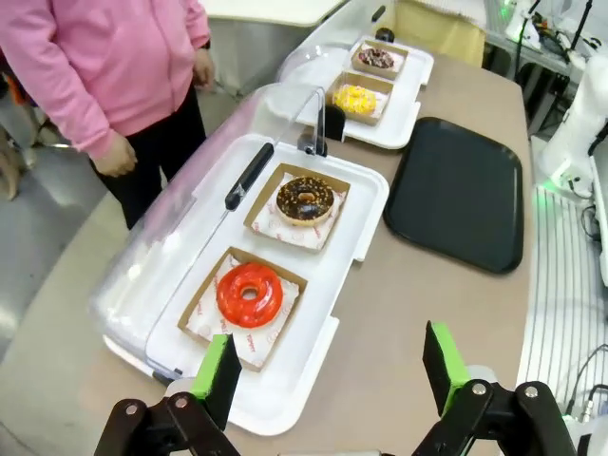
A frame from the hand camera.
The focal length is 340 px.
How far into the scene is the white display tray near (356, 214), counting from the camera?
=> 57.1 centimeters
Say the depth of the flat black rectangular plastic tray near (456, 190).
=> 61.2 centimeters
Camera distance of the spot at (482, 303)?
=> 49.0 centimeters
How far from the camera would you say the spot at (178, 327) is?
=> 45.9 centimeters
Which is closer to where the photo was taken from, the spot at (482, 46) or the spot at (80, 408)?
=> the spot at (80, 408)
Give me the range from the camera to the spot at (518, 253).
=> 53.2 centimeters
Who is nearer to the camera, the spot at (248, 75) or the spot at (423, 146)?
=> the spot at (423, 146)
